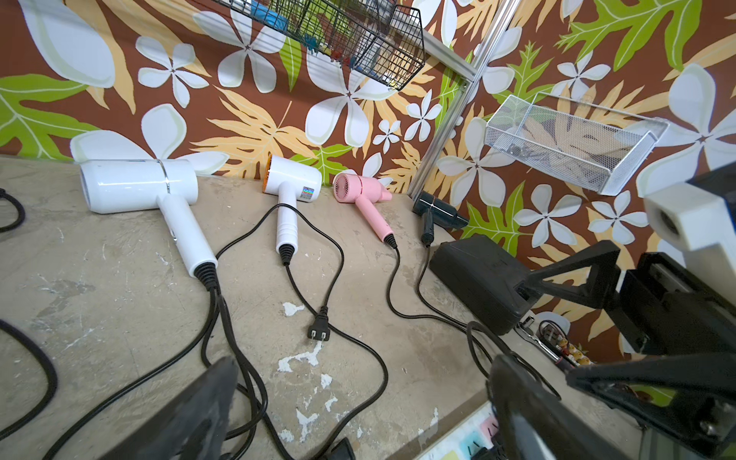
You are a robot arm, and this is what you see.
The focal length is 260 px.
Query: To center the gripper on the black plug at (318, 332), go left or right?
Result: left
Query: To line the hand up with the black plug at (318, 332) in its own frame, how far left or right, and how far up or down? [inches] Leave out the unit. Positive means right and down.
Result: (-2.3, 6.6)
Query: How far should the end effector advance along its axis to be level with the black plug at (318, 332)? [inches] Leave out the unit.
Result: 6.6
